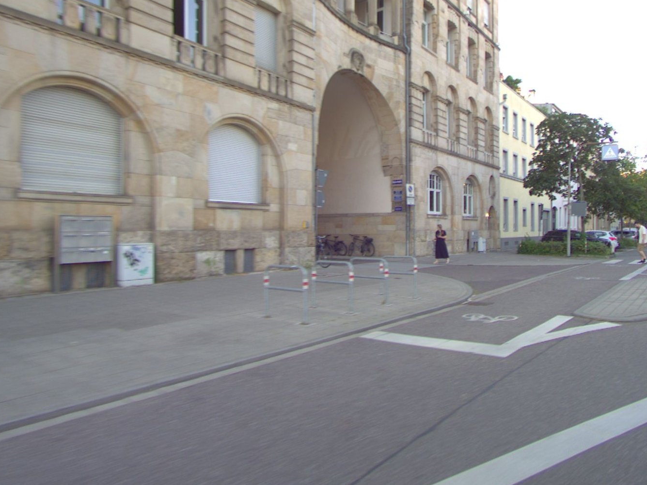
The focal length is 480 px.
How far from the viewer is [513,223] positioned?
35.8m

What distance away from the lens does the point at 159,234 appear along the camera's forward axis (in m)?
12.2

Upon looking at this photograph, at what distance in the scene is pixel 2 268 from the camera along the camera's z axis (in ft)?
31.7

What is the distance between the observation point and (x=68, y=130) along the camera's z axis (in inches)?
428

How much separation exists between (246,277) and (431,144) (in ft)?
47.9

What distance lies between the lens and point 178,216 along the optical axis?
498 inches

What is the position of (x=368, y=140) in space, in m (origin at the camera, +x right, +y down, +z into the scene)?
(2.27, -4.94, 23.97)

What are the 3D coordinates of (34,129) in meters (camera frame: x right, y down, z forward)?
(-6.17, -2.33, 10.32)

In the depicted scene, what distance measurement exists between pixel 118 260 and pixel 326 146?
16.0 m

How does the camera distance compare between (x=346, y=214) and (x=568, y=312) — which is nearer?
(x=568, y=312)

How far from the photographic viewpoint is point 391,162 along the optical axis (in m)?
23.0

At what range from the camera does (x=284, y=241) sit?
627 inches

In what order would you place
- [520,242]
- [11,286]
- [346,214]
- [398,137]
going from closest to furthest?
[11,286] → [398,137] → [346,214] → [520,242]

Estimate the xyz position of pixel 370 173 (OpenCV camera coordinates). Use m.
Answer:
(2.41, -3.36, 24.07)

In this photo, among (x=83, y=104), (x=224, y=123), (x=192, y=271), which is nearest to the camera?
(x=83, y=104)

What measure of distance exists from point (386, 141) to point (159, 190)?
13.4 m

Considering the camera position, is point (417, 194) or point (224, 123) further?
point (417, 194)

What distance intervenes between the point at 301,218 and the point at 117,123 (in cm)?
672

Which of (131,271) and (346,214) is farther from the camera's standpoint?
(346,214)

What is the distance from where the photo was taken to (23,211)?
996 cm

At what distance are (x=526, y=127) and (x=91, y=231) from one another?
1301 inches

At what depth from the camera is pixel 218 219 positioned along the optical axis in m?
13.9

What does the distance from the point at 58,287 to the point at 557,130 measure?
93.4ft
